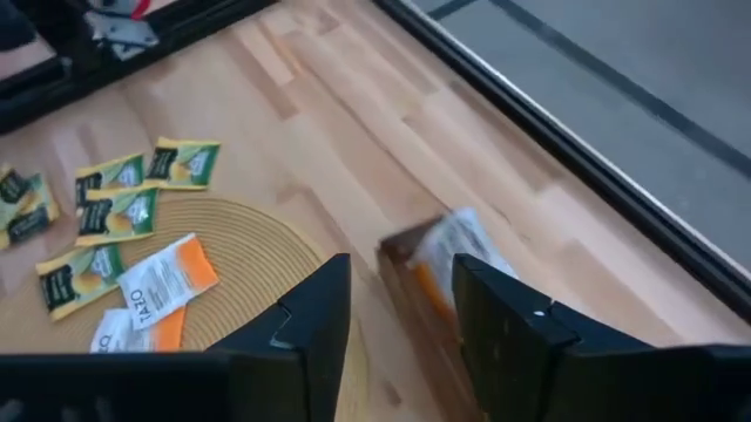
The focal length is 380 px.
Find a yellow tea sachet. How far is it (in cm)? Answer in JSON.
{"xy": [119, 215], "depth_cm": 39.3}
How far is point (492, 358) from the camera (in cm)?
8.3
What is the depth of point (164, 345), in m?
0.333
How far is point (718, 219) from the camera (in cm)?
123.5
